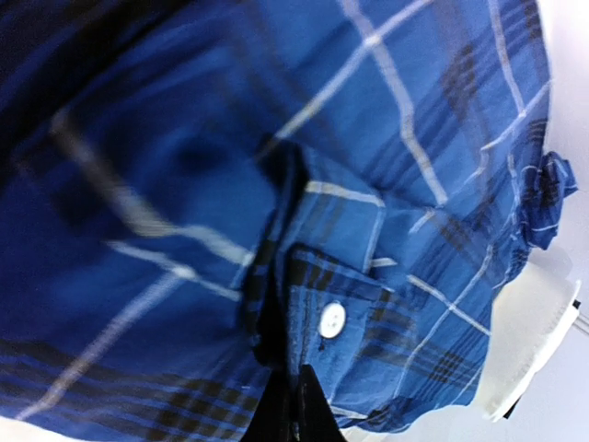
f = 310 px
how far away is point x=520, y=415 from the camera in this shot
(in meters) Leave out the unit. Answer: 0.517
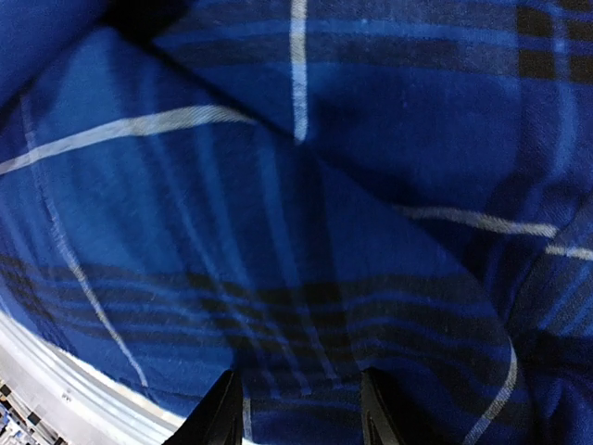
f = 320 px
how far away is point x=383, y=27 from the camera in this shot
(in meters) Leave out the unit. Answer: 0.054
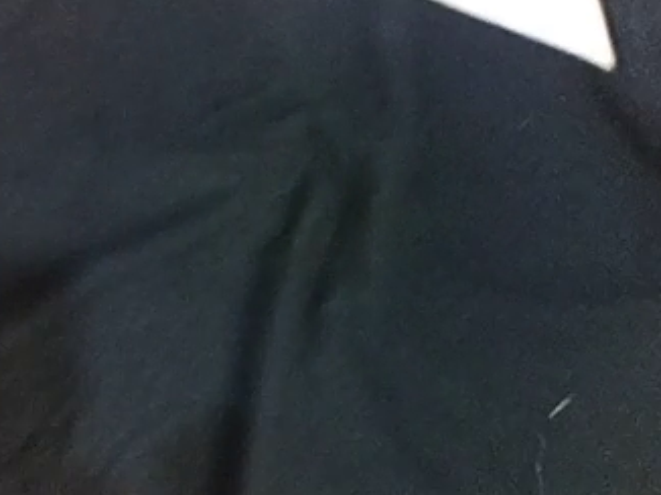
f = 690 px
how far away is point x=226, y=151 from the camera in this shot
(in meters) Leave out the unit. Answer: 0.262
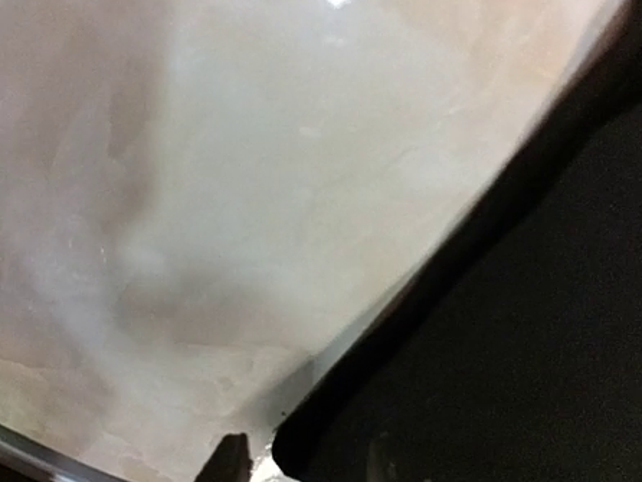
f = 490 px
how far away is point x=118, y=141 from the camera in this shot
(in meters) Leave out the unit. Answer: 0.092
